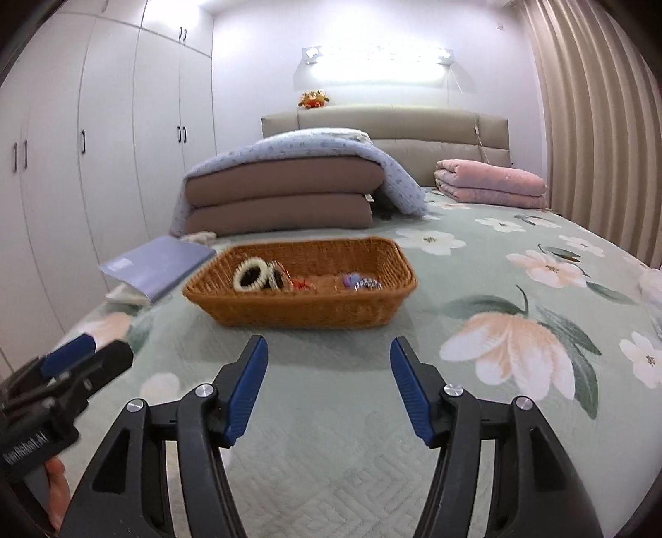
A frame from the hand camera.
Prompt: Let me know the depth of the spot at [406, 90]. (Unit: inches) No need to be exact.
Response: 60 in

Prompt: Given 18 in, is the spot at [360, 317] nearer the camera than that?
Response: yes

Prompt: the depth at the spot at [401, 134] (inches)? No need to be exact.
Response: 60 in

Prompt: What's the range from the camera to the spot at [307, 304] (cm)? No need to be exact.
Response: 27 cm

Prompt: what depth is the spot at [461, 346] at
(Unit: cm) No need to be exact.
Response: 25 cm

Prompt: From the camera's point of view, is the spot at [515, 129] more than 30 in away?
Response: yes

